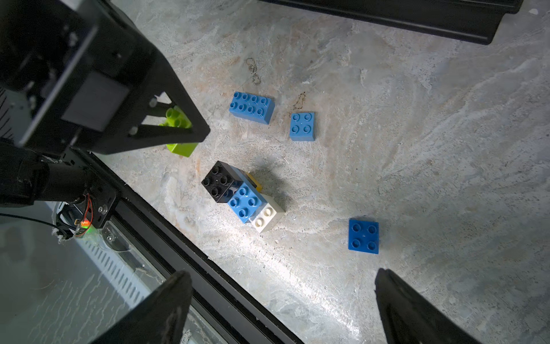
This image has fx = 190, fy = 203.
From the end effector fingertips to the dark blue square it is 0.157 m.
